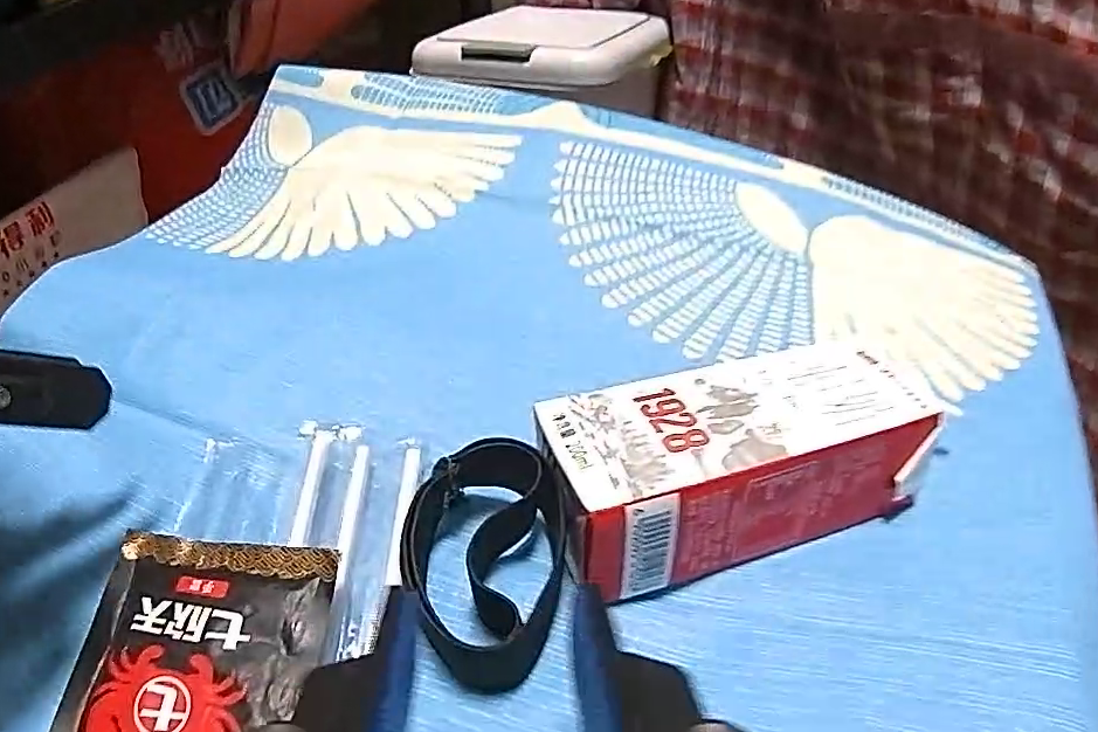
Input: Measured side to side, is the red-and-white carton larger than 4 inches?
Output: No.
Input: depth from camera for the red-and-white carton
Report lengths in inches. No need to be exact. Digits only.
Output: 7
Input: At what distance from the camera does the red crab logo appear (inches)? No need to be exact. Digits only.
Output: 6
